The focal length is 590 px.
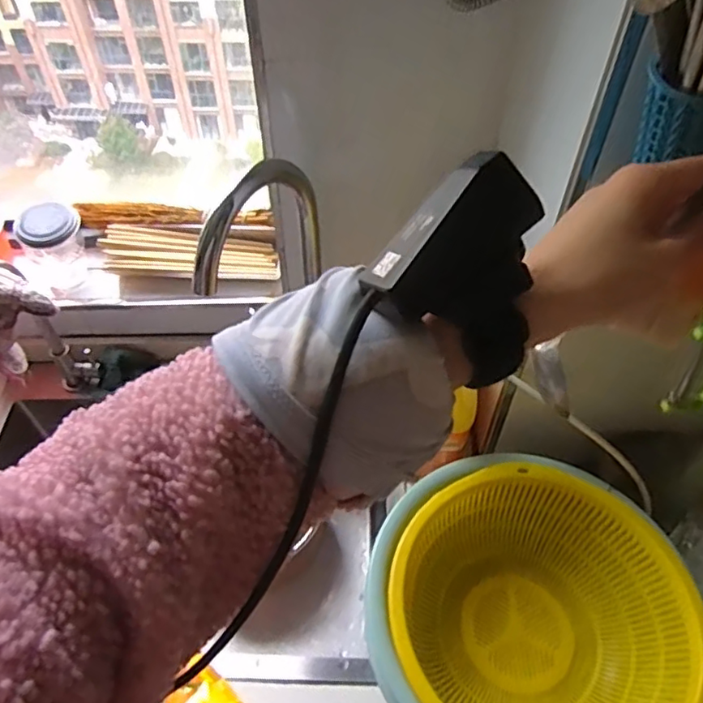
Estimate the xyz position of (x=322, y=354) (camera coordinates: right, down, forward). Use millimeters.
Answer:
(-12, 2, 234)

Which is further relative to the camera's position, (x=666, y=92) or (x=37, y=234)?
(x=37, y=234)

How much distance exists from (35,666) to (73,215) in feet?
2.35

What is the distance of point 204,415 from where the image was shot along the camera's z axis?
8.84 inches

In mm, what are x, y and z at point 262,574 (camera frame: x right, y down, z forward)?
(-39, 98, 250)

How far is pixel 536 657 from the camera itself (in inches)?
23.14

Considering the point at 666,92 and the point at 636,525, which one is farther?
the point at 636,525

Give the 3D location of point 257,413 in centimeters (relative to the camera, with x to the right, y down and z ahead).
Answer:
(-3.8, 2.5, 23.0)

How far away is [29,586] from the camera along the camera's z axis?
7.77 inches

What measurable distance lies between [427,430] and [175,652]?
5.29 inches

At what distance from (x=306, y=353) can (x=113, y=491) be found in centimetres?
9.0

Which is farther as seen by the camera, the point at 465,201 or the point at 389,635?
the point at 389,635

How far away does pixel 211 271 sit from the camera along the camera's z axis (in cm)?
54.2

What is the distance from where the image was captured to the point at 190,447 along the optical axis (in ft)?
0.72

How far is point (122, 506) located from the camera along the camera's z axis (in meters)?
0.21

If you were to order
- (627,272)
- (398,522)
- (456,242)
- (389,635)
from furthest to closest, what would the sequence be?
(398,522) > (389,635) > (627,272) > (456,242)

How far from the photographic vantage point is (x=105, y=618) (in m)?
0.21

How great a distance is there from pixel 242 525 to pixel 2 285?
519 millimetres

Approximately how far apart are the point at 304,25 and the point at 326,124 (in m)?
0.10

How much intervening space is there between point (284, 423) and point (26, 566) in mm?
107

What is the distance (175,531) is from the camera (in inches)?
8.57

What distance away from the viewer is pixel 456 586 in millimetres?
617

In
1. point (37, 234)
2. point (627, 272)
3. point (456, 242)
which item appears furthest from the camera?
point (37, 234)
